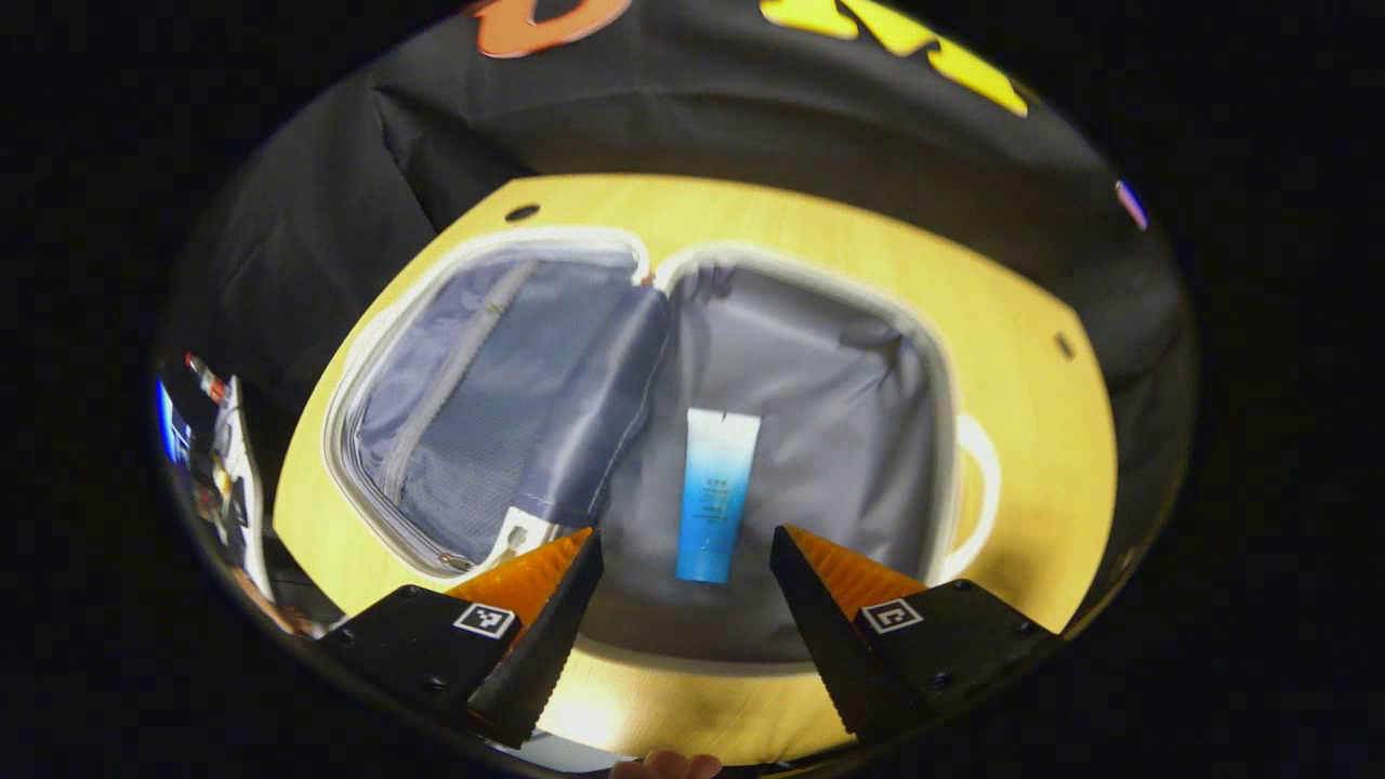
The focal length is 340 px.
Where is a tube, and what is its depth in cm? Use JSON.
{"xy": [723, 431], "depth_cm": 22.1}
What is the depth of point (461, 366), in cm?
19.9
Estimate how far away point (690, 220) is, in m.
0.35
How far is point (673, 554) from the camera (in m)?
0.19
